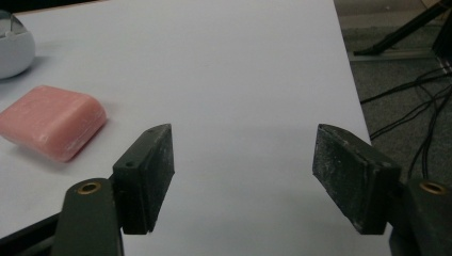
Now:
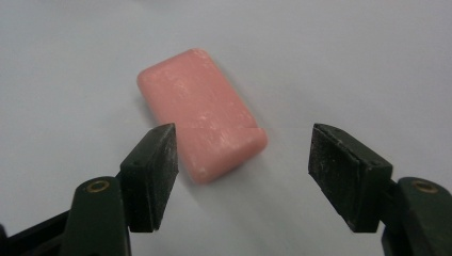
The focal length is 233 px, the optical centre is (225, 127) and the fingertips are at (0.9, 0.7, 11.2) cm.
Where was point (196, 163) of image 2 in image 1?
[35, 135]
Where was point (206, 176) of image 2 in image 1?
[47, 140]
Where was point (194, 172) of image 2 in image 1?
[36, 142]
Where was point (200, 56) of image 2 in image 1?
[40, 87]
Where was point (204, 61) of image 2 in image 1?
[42, 88]
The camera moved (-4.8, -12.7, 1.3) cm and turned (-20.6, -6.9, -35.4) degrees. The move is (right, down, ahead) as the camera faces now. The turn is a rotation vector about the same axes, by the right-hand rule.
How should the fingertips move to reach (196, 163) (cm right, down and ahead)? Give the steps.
Same point in image 1: (35, 135)
Lens distortion: small
With the camera's turn undone = (35, 135) rotated by (20.6, 6.9, 35.4) degrees = (111, -56)
Disparity in y = -56 - 163 = -219 px
Pixels from centre = -56 - 127 = -183 px
Depth = (focal length · move down - pixels from centre · move ahead) / disparity = (233 · (-12.7) - (-183) · 1.3) / (-219) = (-2959.1 - (-237.9)) / (-219) = -2721.2 / (-219) = 12.4 cm
Right of the camera = (x - centre x) · depth / focal length = (196 - 225) · 12.4 / 233 = -1.5 cm
Down from the camera = (y - centre y) · depth / focal length = (163 - 127) · 12.4 / 233 = 1.9 cm
Offset = (right, down, depth) - fingertips = (-1.5, 1.9, 12.4) - (0.9, 0.7, 11.2) = (-2.4, 1.2, 1.2) cm
If I closed now, would that point be between the fingertips? maybe
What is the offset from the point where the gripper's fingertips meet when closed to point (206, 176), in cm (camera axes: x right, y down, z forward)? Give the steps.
Same point in image 1: (47, 140)
Lens distortion: small
With the camera's turn undone = (47, 140) rotated by (20.6, 6.9, 35.4) degrees = (119, -44)
Disparity in y = -44 - 176 = -220 px
Pixels from centre = -44 - 127 = -171 px
Depth = (focal length · move down - pixels from centre · move ahead) / disparity = (233 · (-12.7) - (-171) · 1.3) / (-220) = (-2959.1 - (-222.3)) / (-220) = -2736.8 / (-220) = 12.4 cm
Right of the camera = (x - centre x) · depth / focal length = (206 - 225) · 12.4 / 233 = -1.0 cm
Down from the camera = (y - centre y) · depth / focal length = (176 - 127) · 12.4 / 233 = 2.6 cm
Offset = (right, down, depth) - fingertips = (-1.0, 2.6, 12.4) - (0.9, 0.7, 11.2) = (-1.9, 1.9, 1.2) cm
If I closed now, would that point be between the fingertips? no
